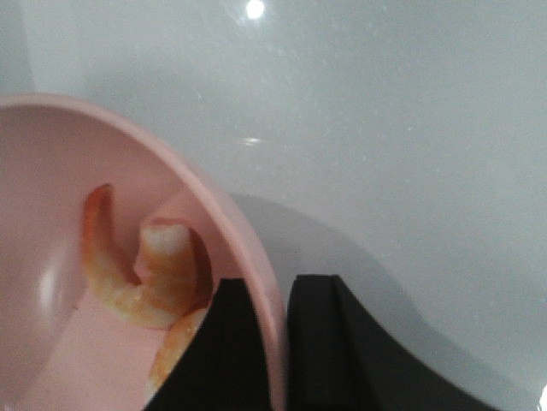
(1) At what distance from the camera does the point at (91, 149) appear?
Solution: around 0.130 m
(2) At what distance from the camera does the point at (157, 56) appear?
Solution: around 0.157 m
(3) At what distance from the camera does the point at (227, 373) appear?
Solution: around 0.079 m
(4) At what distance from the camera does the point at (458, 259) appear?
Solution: around 0.123 m
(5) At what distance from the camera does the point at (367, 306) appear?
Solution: around 0.134 m
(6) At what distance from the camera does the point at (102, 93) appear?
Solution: around 0.167 m
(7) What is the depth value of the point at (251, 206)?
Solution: around 0.148 m
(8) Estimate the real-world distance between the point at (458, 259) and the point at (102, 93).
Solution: around 0.142 m
